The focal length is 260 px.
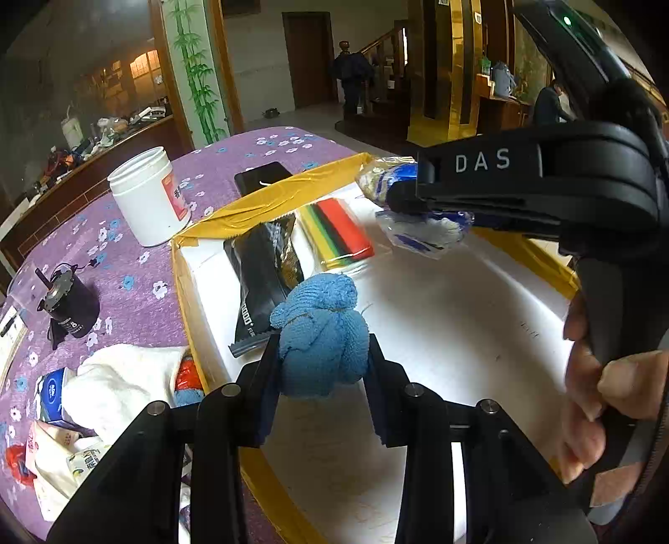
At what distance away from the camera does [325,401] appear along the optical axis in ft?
0.459

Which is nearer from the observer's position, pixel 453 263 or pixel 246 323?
pixel 246 323

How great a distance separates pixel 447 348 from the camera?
14.9 centimetres

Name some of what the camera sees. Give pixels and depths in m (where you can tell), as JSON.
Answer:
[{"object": "blue cloth ball", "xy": [322, 335], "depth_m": 0.096}, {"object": "box", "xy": [188, 293]}]

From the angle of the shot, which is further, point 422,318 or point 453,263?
point 453,263

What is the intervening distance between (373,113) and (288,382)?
3.240 meters

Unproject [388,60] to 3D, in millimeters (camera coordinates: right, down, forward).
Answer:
(930, -2955, 2575)

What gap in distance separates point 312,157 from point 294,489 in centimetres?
42.4

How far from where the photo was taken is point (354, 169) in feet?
0.919

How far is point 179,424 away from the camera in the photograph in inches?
2.47

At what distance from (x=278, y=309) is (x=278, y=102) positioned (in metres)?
4.855

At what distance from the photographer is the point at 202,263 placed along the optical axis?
0.237 m

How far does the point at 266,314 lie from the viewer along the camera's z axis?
147 mm

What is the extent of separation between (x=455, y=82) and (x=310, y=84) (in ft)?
11.610

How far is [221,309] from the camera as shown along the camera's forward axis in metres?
0.198

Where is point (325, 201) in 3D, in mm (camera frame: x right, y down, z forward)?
(4, -70, 245)

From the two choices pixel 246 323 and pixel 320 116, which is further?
pixel 320 116

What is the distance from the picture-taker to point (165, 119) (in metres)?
0.796
